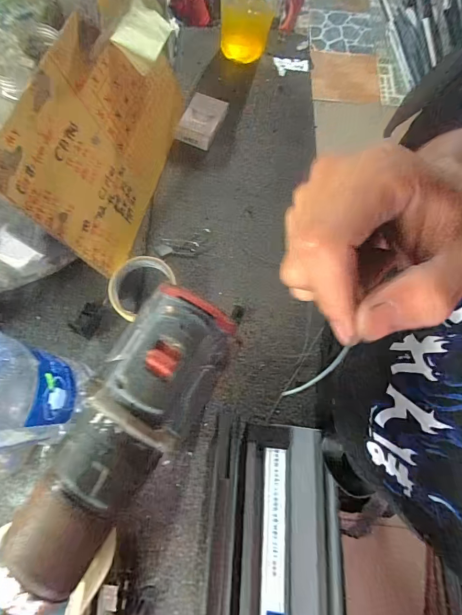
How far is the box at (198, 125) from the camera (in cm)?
59.3
